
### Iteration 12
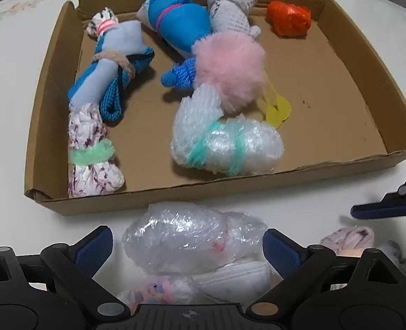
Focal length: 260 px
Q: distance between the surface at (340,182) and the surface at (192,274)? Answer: Approximately 15.2 cm
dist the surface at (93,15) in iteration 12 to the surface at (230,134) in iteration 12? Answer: Approximately 21.9 cm
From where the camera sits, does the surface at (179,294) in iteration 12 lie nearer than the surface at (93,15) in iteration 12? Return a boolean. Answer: True

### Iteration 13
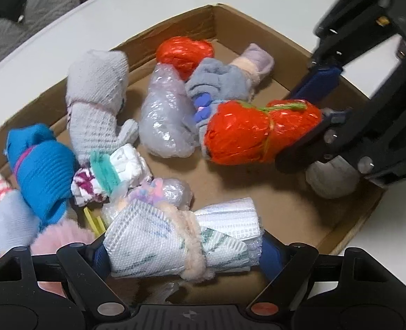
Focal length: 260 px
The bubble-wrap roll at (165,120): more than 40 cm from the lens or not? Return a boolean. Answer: False
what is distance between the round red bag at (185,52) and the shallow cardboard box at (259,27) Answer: Approximately 7.0 cm
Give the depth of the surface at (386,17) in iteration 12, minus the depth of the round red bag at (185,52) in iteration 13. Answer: 13.8 cm
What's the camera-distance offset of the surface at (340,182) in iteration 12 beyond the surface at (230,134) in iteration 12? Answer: Approximately 4.2 cm
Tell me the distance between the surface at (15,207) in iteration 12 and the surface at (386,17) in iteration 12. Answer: Approximately 61.0 cm
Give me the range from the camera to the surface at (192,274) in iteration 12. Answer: Approximately 15.6 cm
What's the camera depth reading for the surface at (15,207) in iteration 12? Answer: Approximately 16.1 cm
